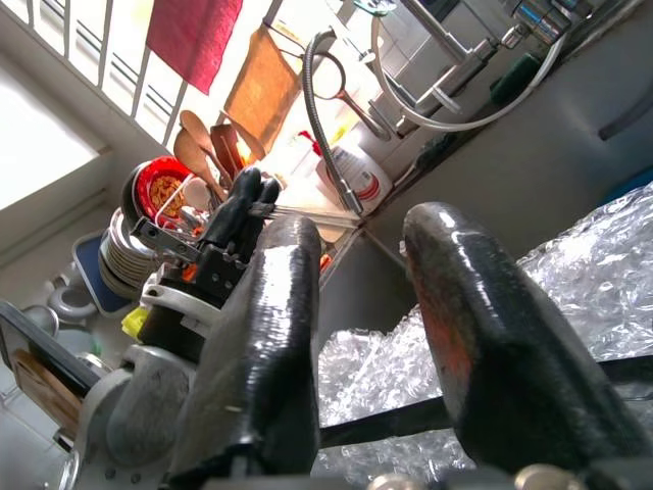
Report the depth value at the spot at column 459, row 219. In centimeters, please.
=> 8.2 centimeters
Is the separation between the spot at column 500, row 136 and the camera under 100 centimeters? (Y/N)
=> Y
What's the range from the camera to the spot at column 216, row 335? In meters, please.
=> 0.063 meters
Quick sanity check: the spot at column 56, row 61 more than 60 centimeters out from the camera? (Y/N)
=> Y
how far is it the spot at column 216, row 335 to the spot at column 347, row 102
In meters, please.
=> 0.664 meters
